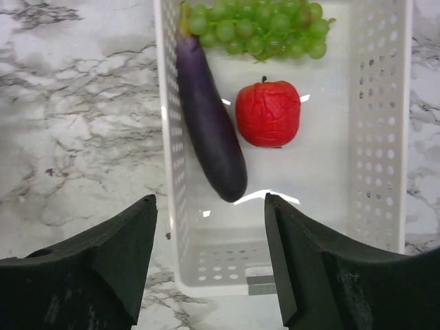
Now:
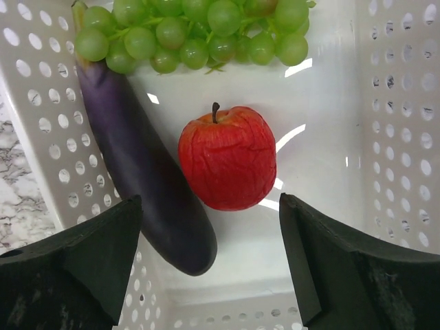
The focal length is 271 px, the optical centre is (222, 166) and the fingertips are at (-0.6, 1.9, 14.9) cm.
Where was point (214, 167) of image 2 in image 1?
[269, 105]
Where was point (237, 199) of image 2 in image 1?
[278, 131]
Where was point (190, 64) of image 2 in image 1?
[252, 50]
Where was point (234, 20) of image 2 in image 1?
[285, 26]
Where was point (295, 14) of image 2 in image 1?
[322, 27]
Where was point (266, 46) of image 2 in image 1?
[300, 46]
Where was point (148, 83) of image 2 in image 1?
[216, 62]
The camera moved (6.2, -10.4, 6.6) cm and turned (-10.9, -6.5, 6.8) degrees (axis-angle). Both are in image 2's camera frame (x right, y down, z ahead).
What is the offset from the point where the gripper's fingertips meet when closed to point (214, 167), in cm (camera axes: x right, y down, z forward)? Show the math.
Match in image 1: (269, 105)
Lens distortion: small
Corrected for the turn = (269, 105) rotated by (10.9, 6.5, -6.8) degrees = (294, 38)
Shift in y = 38 - 167 = -129 px
Pixels from centre = 38 - 166 = -128 px
Depth = (focal length * move down - pixels from centre * move ahead) / shift = (271 * (-10.4) - (-128) * 6.6) / (-129) = (-2818.4 - (-844.8)) / (-129) = -1973.6 / (-129) = 15.3 cm
Right of the camera = (x - centre x) * depth / focal length = (214 - 222) * 15.3 / 271 = -0.5 cm
Down from the camera = (y - centre y) * depth / focal length = (167 - 166) * 15.3 / 271 = 0.1 cm
Offset = (right, down, depth) - fingertips = (-0.5, 0.1, 15.3) - (-0.6, 1.9, 14.9) = (0.1, -1.8, 0.4) cm
Between the fingers? no
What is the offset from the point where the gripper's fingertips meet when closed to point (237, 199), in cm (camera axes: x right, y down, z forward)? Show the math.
Match in image 1: (278, 131)
Lens distortion: small
Corrected for the turn = (278, 131) rotated by (10.9, 6.5, -6.8) degrees = (306, 66)
Shift in y = 66 - 199 = -133 px
Pixels from centre = 66 - 166 = -100 px
Depth = (focal length * move down - pixels from centre * move ahead) / shift = (271 * (-10.4) - (-100) * 6.6) / (-133) = (-2818.4 - (-660)) / (-133) = -2158.4 / (-133) = 16.2 cm
Right of the camera = (x - centre x) * depth / focal length = (237 - 222) * 16.2 / 271 = 0.9 cm
Down from the camera = (y - centre y) * depth / focal length = (199 - 166) * 16.2 / 271 = 2.0 cm
Offset = (right, down, depth) - fingertips = (0.9, 2.0, 16.2) - (-0.6, 1.9, 14.9) = (1.5, 0.1, 1.3) cm
Between the fingers? maybe
